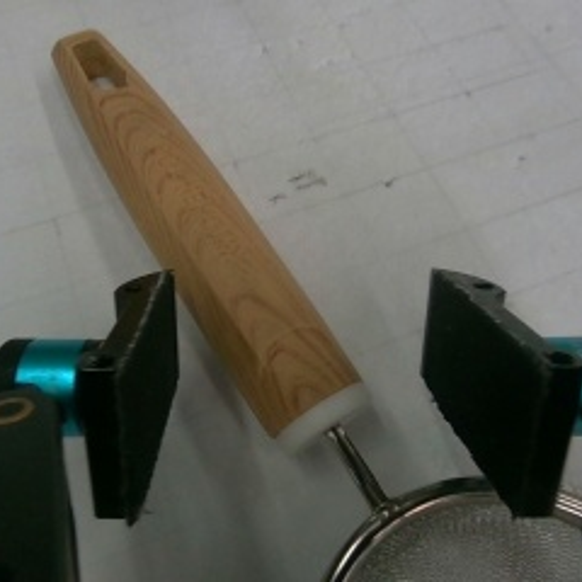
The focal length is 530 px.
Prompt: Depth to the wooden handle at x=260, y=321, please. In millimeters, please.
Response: Estimated at 100 mm.

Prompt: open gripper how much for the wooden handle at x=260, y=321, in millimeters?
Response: Somewhere near 21 mm.

